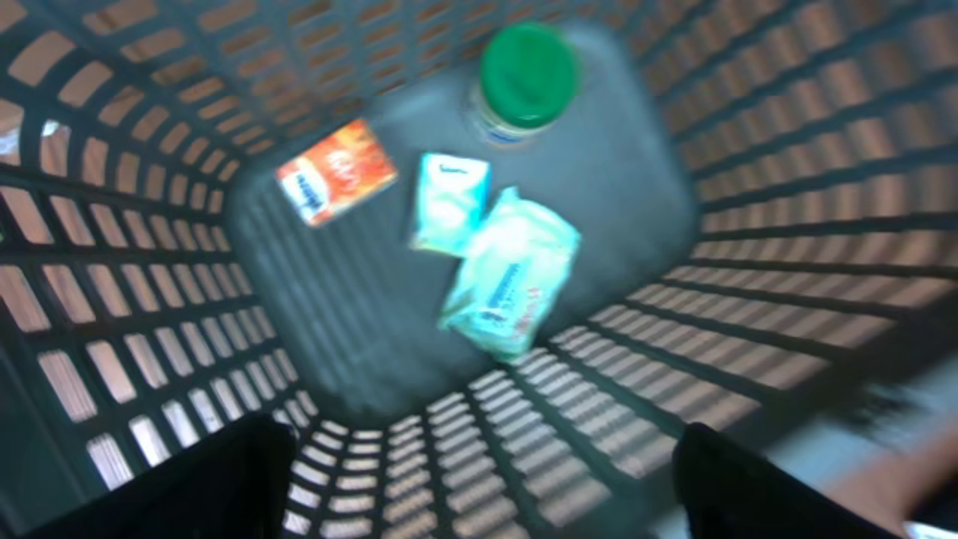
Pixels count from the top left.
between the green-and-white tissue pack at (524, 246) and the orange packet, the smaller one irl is the orange packet.
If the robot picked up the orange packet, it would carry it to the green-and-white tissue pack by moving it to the right in the frame.
